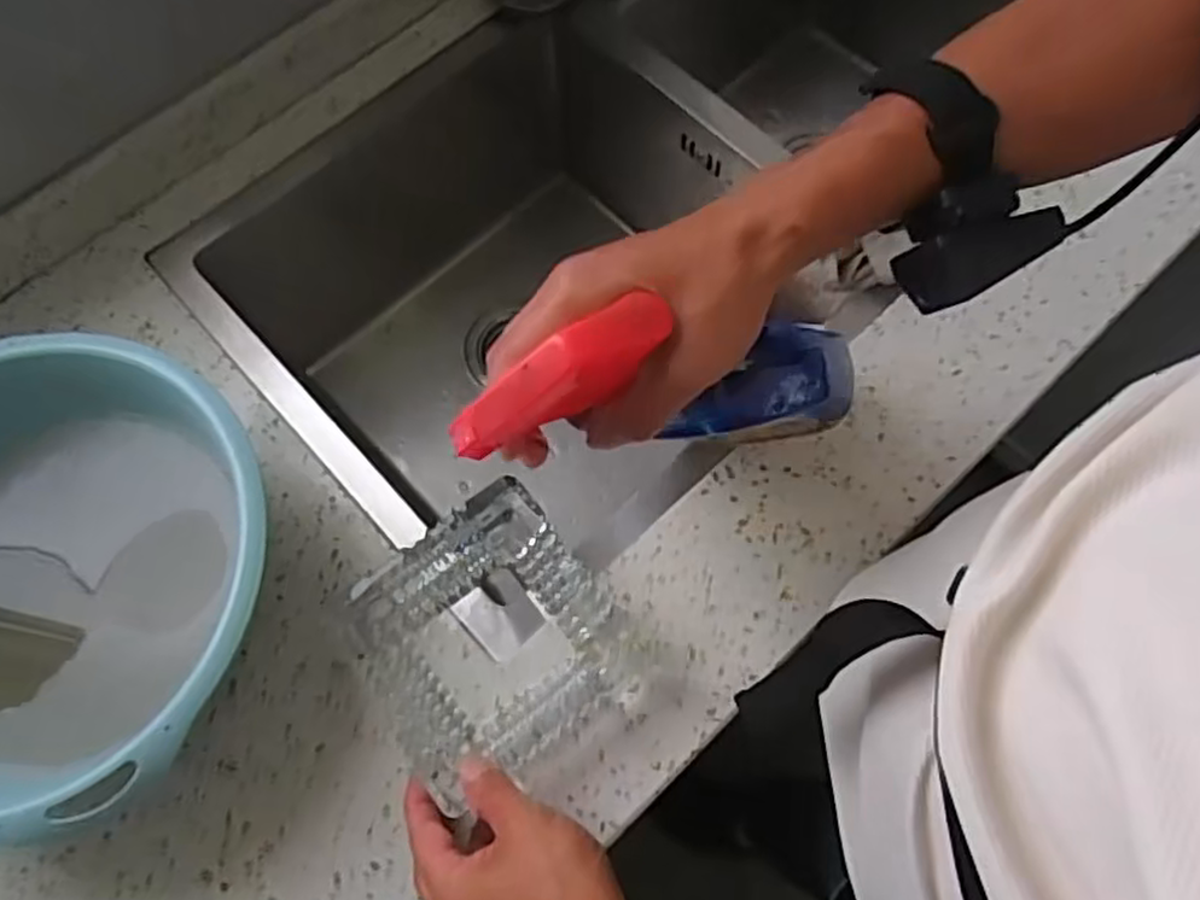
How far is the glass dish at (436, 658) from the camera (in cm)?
51.9
